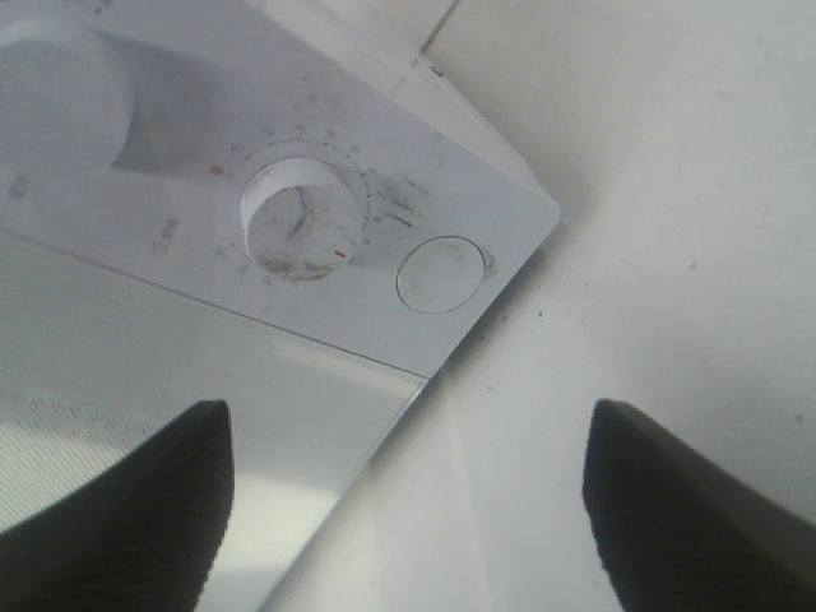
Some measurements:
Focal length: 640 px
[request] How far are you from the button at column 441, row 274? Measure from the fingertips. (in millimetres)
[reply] 129mm
